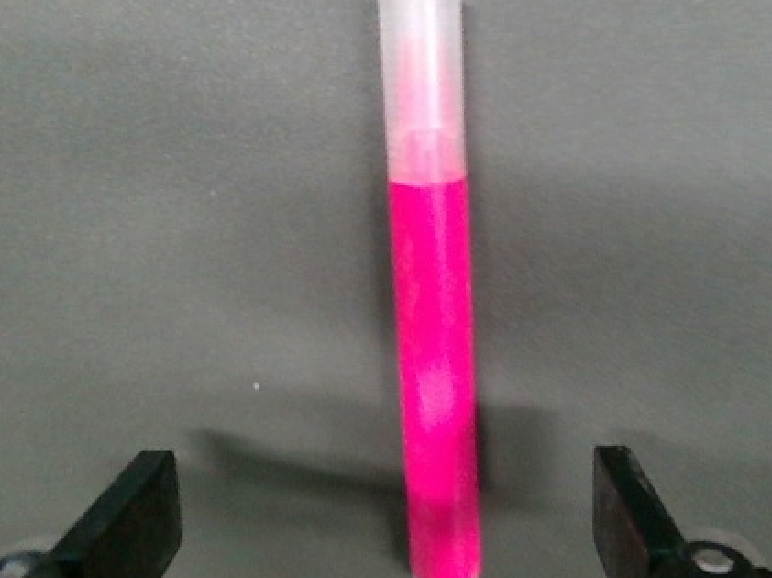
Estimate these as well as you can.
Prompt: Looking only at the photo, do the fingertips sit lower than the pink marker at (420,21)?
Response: Yes.

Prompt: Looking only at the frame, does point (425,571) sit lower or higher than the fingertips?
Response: In the frame, point (425,571) appears lower than the fingertips.

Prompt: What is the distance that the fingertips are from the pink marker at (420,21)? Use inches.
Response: Around 4.2 inches to the pink marker at (420,21).

